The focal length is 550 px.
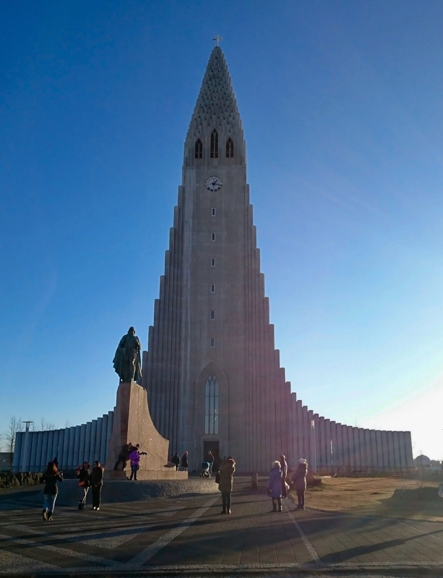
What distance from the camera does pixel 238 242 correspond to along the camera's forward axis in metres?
46.2

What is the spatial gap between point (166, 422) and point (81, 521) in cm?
3077

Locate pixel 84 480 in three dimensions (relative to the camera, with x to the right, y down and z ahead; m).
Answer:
(-3.58, 5.00, 14.38)

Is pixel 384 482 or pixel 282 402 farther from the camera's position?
pixel 282 402

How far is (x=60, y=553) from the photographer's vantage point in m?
8.30

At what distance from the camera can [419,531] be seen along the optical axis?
1037cm

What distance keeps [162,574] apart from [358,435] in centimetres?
3975

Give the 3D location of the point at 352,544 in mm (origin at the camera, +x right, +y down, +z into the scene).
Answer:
(2085, 4058, 8766)

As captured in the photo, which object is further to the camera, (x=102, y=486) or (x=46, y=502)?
(x=102, y=486)

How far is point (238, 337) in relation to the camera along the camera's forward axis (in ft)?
144

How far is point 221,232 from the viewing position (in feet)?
153

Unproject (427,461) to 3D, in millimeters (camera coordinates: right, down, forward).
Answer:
(25234, 21132, 67688)

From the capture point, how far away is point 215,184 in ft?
158

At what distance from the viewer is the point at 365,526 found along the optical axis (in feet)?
35.4

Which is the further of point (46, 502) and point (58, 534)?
point (46, 502)

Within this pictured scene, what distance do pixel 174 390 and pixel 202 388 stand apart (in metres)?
2.18

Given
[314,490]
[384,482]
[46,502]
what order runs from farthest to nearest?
[384,482] → [314,490] → [46,502]

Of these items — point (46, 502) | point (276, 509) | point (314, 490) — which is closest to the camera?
point (46, 502)

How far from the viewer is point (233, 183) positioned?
4800 cm

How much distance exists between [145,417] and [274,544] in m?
15.4

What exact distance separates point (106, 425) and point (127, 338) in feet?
78.3

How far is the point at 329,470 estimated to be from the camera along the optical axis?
42.1m

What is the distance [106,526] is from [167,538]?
2180 millimetres
